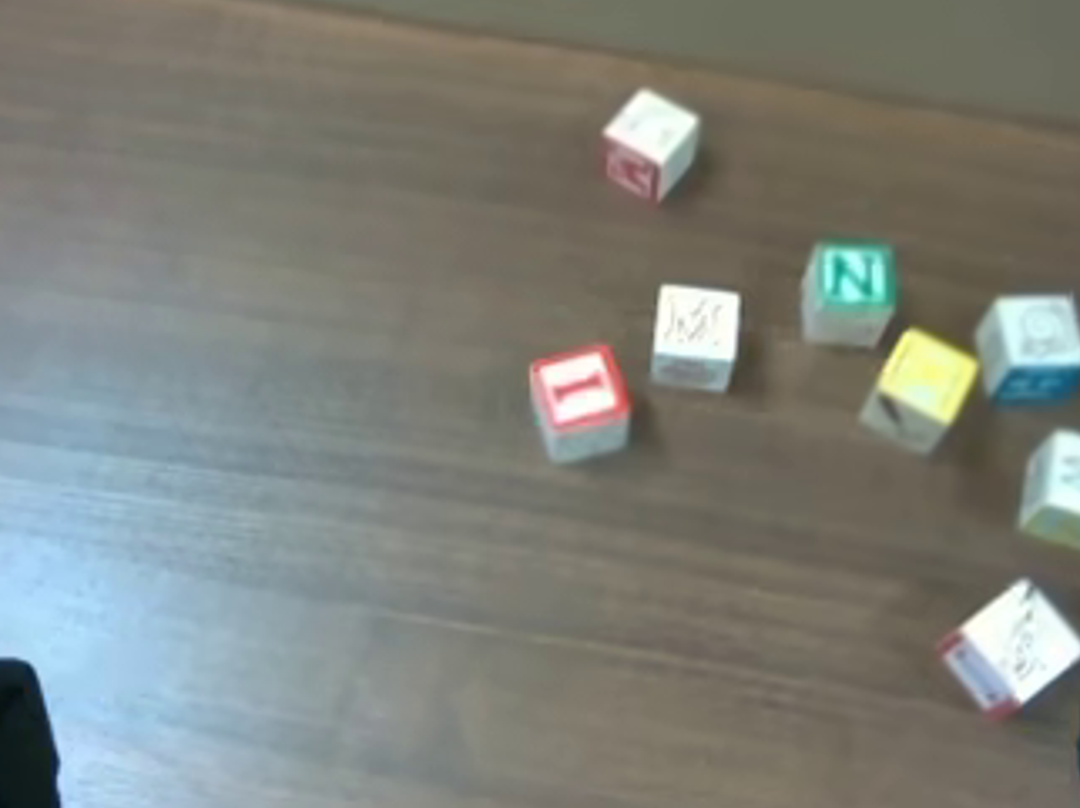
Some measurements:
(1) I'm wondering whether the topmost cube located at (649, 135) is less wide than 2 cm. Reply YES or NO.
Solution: NO
